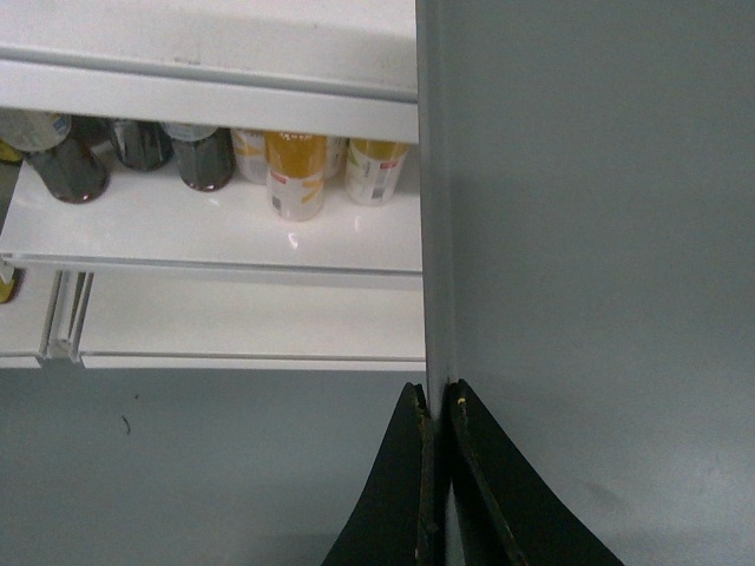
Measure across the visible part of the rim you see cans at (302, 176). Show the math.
Real size: about 6.2 cm
Endpoints: (267, 176), (325, 176)
Size in the image = 325 - 267 = 58 px
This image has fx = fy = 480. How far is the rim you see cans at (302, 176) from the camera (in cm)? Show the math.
Depth = focal length * real size / size in the image = 480 * 6.2 / 58 = 51.3 cm
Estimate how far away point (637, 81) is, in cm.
13.6
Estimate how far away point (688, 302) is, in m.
0.118
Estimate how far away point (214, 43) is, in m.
0.290
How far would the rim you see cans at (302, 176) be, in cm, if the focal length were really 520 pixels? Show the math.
Depth = focal length * real size / size in the image = 520 * 6.2 / 58 = 55.6 cm
